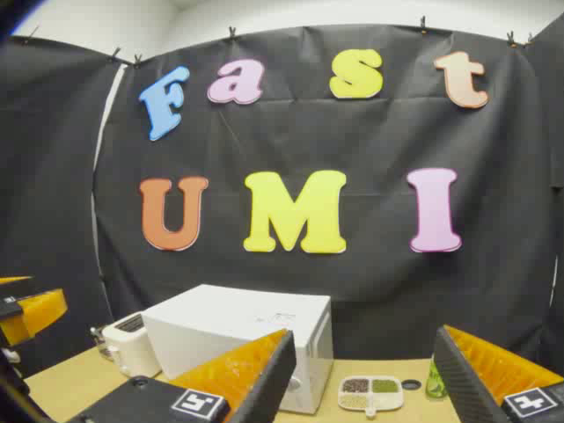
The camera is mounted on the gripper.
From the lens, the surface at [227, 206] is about 0.996 m away.
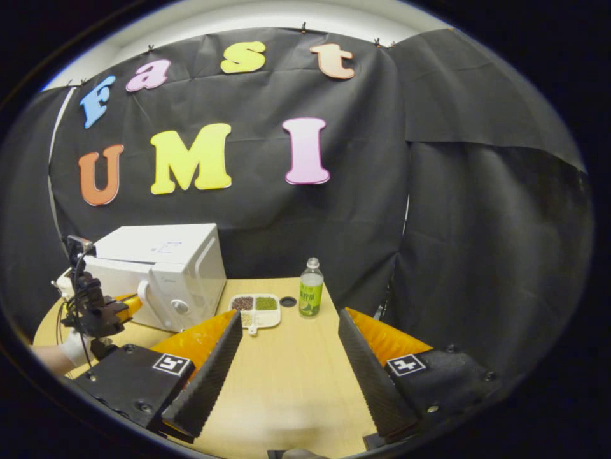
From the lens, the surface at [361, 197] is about 0.827 m away.
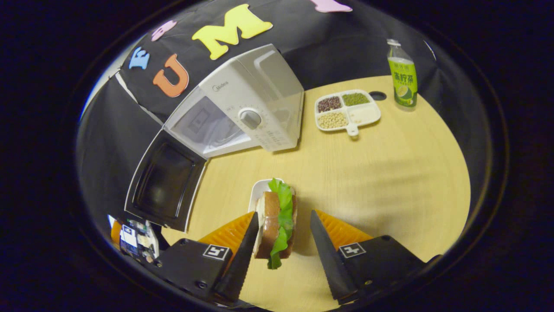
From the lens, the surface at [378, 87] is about 0.284 m away.
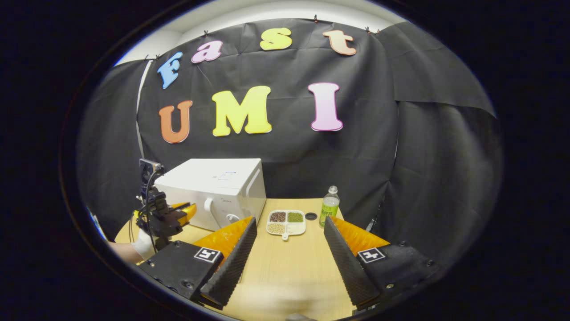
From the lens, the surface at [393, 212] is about 0.666 m away.
